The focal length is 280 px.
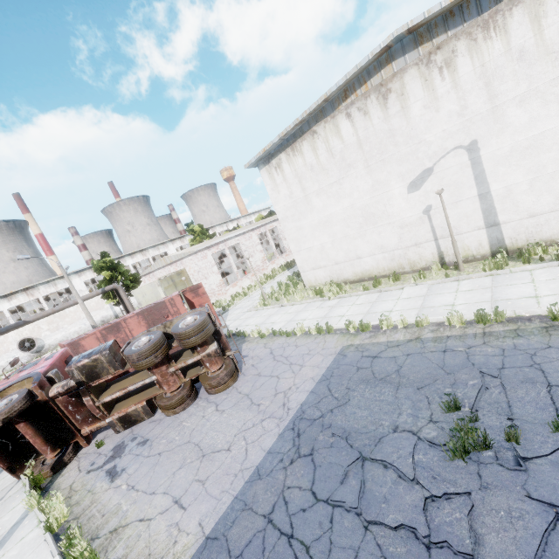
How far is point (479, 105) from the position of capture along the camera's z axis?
9.60m

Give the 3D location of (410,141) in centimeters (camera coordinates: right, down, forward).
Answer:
(523, -551, 1112)

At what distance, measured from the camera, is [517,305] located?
7637 millimetres

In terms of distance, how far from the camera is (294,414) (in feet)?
23.1

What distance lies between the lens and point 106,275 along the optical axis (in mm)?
32281

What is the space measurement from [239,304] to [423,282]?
1360cm

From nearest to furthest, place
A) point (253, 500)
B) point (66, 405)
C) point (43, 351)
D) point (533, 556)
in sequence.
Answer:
point (533, 556), point (253, 500), point (66, 405), point (43, 351)

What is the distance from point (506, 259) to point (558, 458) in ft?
26.1

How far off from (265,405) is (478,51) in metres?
13.0

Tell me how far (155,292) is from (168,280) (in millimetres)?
5751

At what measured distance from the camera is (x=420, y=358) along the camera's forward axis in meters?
7.14

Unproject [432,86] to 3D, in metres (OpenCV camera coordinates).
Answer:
(5.54, -7.00, 10.11)

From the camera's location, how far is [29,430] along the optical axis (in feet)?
28.7

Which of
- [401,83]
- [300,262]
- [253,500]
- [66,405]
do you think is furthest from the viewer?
[300,262]

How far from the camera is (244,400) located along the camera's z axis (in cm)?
855

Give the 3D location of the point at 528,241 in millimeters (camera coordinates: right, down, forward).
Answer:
(9152, -1394, 10258)

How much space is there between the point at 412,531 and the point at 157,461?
250 inches

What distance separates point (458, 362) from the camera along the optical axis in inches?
254

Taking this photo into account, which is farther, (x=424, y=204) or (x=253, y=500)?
(x=424, y=204)

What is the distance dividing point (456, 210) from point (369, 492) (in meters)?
10.7

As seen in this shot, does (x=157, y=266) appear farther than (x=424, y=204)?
Yes

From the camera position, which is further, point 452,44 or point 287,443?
point 452,44

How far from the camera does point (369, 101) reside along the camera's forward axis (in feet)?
37.5
